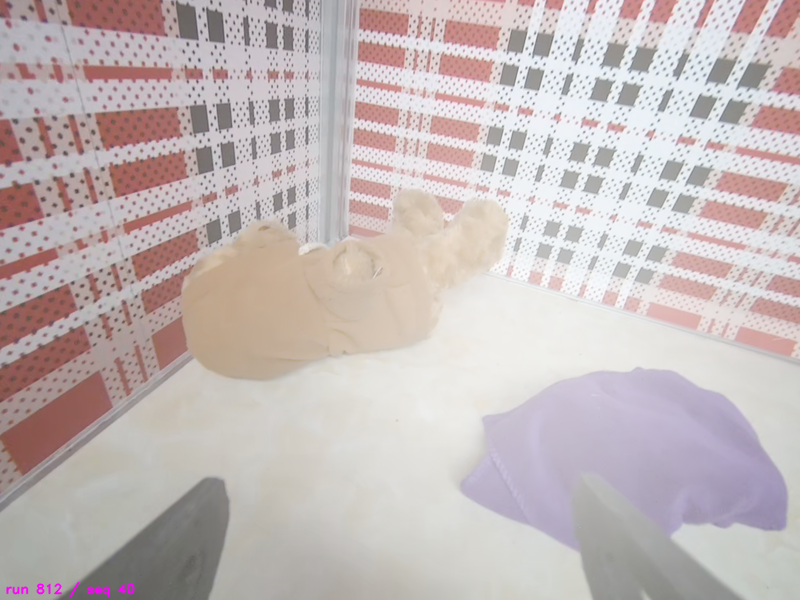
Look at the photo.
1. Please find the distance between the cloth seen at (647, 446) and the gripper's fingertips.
19.4 cm.
